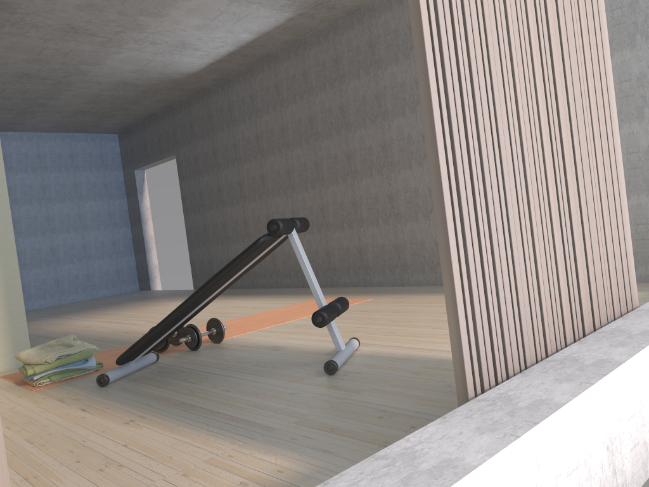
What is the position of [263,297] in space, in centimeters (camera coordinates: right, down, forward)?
(-66, 59, 617)

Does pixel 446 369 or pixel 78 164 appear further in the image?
pixel 78 164

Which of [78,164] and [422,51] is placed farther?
[78,164]

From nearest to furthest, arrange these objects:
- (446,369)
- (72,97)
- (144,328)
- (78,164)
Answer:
1. (446,369)
2. (144,328)
3. (72,97)
4. (78,164)

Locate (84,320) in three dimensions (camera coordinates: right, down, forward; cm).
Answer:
(-265, 85, 622)

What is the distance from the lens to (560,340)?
1592mm

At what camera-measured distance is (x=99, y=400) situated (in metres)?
2.67

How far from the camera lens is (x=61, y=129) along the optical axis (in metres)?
8.97

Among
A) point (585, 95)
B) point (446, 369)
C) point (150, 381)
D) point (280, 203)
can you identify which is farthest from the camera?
point (280, 203)

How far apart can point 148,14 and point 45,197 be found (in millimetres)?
5043

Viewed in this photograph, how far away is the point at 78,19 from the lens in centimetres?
495

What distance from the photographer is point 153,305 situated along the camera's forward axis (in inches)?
272

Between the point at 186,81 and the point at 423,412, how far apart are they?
6.28 meters

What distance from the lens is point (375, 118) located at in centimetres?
556

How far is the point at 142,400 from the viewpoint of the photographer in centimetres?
257

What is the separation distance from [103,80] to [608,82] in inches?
243

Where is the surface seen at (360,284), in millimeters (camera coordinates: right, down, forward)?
(380, 434, 5968)

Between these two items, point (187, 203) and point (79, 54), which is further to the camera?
point (187, 203)

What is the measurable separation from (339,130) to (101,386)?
381 centimetres

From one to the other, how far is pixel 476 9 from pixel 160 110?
7.85 meters

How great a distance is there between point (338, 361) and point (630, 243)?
132cm

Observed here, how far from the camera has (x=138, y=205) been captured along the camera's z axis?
31.4ft

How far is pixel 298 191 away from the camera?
6.52m
